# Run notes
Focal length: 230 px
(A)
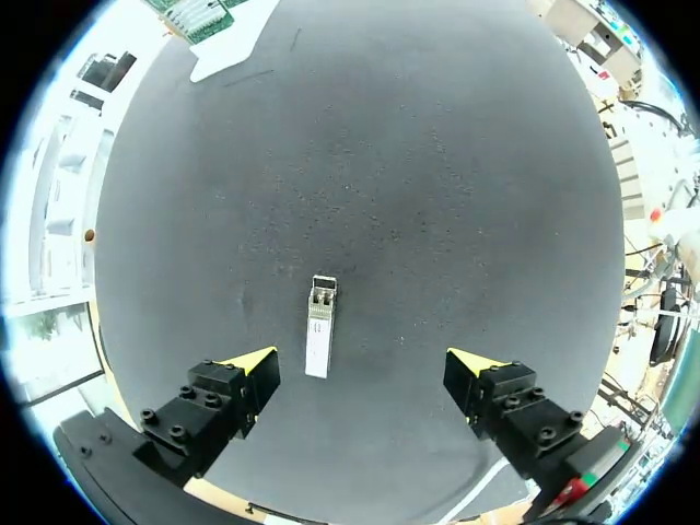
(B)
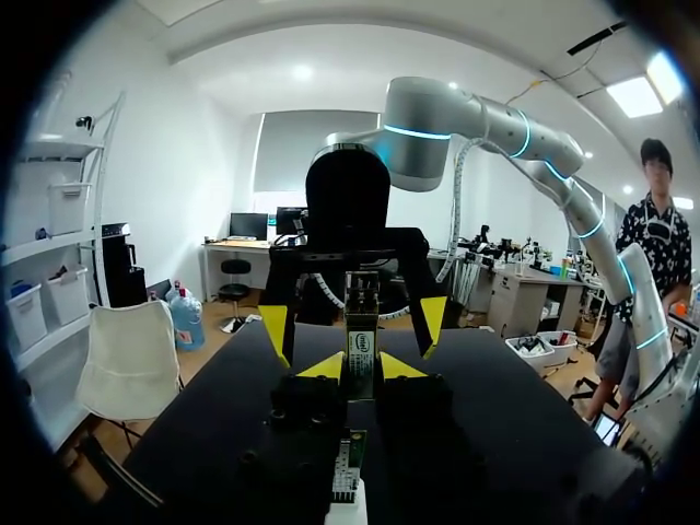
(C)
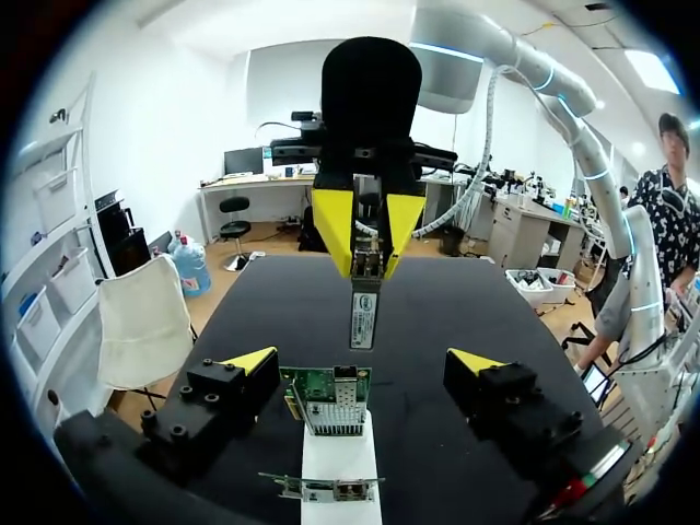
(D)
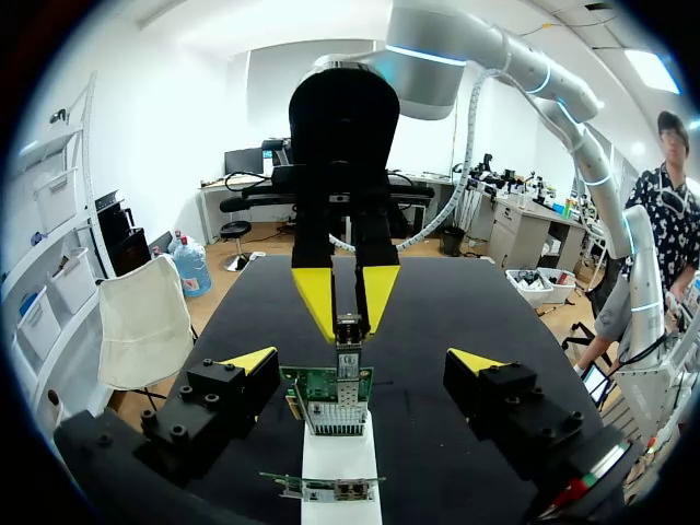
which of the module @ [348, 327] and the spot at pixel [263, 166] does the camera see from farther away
The farther one is the spot at pixel [263, 166].
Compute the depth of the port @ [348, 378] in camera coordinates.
Estimated at 138 millimetres.
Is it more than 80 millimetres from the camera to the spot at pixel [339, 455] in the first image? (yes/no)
Yes
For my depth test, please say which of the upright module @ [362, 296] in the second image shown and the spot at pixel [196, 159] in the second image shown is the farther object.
The spot at pixel [196, 159] in the second image shown, it's more distant.
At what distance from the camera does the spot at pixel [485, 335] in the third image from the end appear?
The camera is 558 millimetres from the spot at pixel [485, 335] in the third image from the end.
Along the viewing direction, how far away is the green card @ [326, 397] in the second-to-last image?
The green card @ [326, 397] in the second-to-last image sits about 158 millimetres away.
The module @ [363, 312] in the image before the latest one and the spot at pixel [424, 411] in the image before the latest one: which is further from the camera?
The spot at pixel [424, 411] in the image before the latest one, by depth.
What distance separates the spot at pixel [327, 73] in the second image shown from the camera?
The depth is 1688 millimetres.
